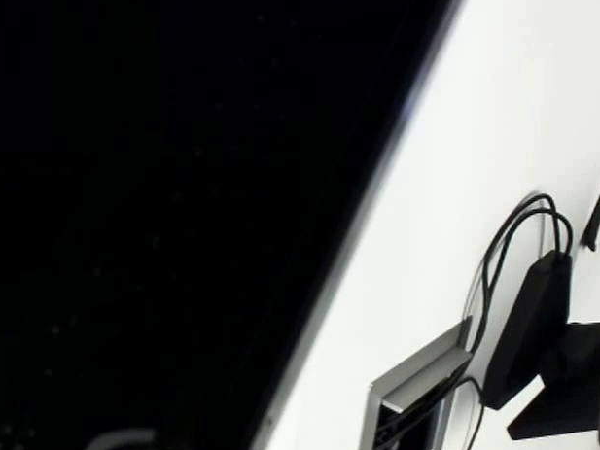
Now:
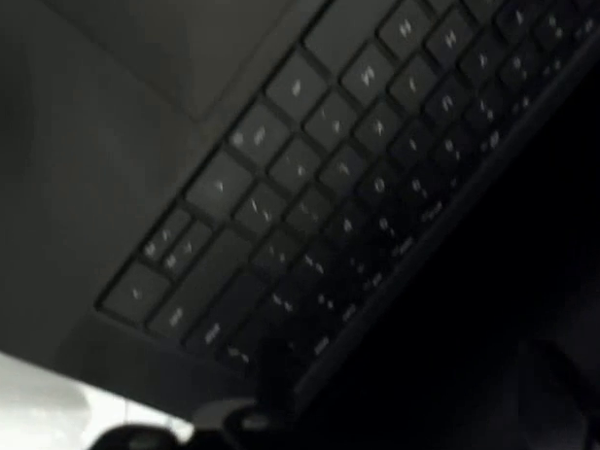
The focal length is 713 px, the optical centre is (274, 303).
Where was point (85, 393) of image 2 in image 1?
out of view
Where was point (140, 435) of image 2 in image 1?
on the gripper
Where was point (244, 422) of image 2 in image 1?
on the gripper
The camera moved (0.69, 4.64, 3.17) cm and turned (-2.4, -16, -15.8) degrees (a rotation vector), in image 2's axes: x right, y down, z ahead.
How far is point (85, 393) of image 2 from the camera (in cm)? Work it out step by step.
Same point in image 1: out of view, so can't triangulate
Depth by eye: about 26.9 cm
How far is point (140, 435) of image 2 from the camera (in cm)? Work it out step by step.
Same point in image 1: it moves with the camera, so can't triangulate
Depth by eye: about 11.6 cm
